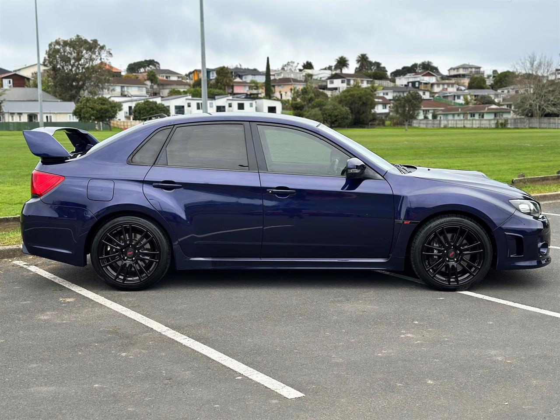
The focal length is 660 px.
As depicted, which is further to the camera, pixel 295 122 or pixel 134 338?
pixel 295 122

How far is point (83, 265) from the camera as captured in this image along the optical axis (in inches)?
247

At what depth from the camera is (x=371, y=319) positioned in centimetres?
530

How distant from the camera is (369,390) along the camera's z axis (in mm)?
3891

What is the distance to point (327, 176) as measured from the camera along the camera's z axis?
6148 mm

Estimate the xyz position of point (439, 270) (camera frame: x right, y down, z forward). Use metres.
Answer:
(1.49, 0.56, 6.14)

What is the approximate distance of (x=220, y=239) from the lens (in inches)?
241

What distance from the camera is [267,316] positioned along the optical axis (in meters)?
5.42

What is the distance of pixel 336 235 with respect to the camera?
6.09 metres

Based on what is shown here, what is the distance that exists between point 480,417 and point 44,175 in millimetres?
4539

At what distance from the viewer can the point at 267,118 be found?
632cm

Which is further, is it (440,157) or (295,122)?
(440,157)

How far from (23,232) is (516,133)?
59775 mm

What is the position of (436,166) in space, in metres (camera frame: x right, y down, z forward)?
(4.81, -1.32, 20.22)

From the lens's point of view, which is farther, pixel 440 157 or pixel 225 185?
pixel 440 157

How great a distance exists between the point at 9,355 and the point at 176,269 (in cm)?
224

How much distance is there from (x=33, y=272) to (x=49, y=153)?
4.63 ft

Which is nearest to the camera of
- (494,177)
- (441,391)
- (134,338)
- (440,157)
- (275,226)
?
(441,391)

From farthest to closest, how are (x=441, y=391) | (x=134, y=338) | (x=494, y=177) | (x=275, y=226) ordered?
(x=494, y=177), (x=275, y=226), (x=134, y=338), (x=441, y=391)

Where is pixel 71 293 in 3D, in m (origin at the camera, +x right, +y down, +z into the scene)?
(-1.94, 0.78, 6.15)

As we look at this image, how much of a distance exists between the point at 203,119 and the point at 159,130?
44 centimetres

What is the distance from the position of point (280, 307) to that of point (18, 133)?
237 ft

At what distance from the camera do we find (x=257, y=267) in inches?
244
